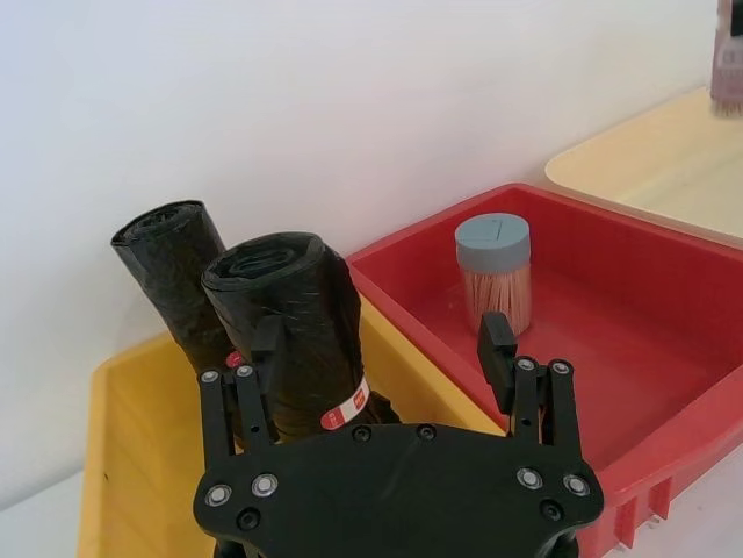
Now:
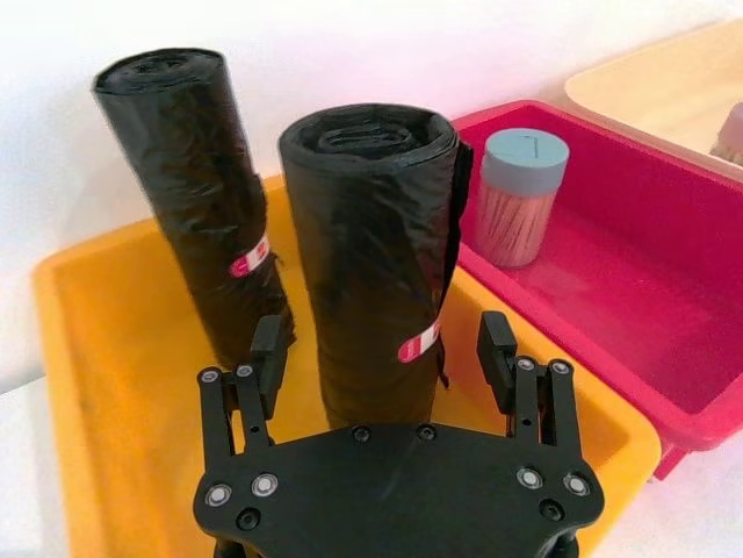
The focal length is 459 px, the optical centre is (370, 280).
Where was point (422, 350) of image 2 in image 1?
[346, 419]
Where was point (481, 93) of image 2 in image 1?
[464, 185]
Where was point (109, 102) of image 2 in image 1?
[120, 251]
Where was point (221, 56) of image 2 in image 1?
[202, 204]
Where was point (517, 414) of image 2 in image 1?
on the gripper
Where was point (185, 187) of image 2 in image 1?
[177, 303]
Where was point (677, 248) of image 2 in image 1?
[665, 306]
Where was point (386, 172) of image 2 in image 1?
[261, 287]
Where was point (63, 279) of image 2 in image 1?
[113, 380]
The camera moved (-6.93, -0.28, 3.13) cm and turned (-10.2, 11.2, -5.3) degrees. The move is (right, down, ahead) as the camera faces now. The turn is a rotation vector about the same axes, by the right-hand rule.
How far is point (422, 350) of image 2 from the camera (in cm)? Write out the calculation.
Match in image 1: (346, 419)
Lens distortion: small
Without the rotation = (346, 419) rotated by (10.2, -11.2, 5.3) degrees = (247, 329)
Shift in x = 247 - 422 = -175 px
Pixels from centre = 247 - 370 = -123 px
Depth = (focal length * move right - pixels from centre * move ahead) / shift = (459 * (-6.93) - (-123) * 3.13) / (-175) = (-3180.87 - (-384.99)) / (-175) = -2795.88 / (-175) = 16.0 cm
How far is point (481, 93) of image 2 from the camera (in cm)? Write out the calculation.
Match in image 1: (464, 185)
Lens distortion: small
Without the rotation = (464, 185) rotated by (10.2, -11.2, 5.3) degrees = (388, 104)
Shift in x = 388 - 481 = -93 px
Pixels from centre = 388 - 370 = 18 px
Depth = (focal length * move right - pixels from centre * move ahead) / shift = (459 * (-6.93) - 18 * 3.13) / (-93) = (-3180.87 - 56.34) / (-93) = -3237.21 / (-93) = 34.8 cm
